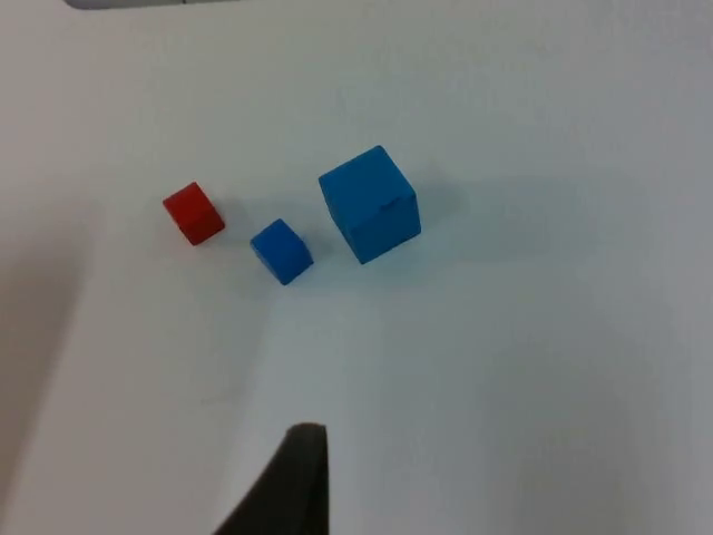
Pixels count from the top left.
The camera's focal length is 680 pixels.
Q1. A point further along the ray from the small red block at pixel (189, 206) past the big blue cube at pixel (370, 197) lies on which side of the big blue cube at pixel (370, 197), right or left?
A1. right

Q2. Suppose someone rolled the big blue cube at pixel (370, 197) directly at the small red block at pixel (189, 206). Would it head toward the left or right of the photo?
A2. left

